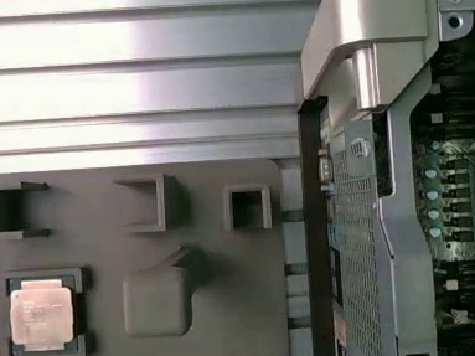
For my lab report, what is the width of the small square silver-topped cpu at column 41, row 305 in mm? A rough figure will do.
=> 43 millimetres
